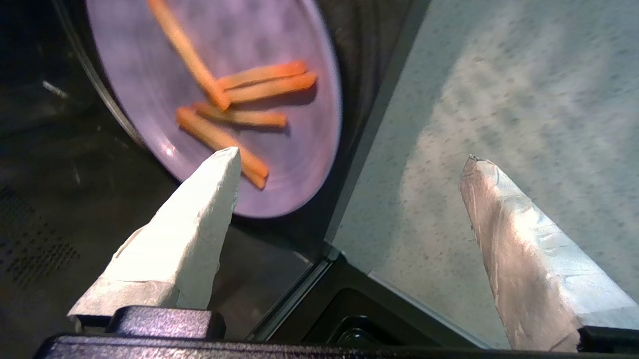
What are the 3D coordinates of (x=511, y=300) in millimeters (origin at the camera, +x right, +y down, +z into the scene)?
(54, 34, 90)

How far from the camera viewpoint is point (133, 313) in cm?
6.2

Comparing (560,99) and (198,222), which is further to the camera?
(560,99)

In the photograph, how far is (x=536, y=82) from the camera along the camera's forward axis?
185 mm

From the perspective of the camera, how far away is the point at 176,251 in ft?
0.257

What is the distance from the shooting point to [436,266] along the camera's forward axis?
277 mm

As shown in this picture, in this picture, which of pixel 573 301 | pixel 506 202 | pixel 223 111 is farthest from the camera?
pixel 223 111

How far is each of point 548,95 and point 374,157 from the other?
123 millimetres

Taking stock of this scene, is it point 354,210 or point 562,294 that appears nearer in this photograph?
point 562,294

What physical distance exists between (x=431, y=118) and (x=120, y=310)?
0.701 ft

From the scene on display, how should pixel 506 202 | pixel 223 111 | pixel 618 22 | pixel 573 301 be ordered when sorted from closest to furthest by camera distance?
pixel 573 301
pixel 506 202
pixel 618 22
pixel 223 111

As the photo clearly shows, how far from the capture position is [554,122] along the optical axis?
0.188 metres

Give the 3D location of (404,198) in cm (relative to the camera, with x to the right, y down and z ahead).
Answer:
(6.9, 1.4, 26.7)

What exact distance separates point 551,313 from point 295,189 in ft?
0.562

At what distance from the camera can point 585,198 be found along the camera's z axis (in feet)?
0.644

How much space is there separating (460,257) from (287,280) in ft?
0.488

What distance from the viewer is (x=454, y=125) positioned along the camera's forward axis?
0.221 m

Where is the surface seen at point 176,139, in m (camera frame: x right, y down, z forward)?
(-0.120, -0.035, 0.267)

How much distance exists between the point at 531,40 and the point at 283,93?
0.144 m

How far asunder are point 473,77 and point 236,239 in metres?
0.238

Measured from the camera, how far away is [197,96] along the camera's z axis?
0.238m

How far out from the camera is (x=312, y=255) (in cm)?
29.8

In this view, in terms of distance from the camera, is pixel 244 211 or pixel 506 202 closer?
pixel 506 202
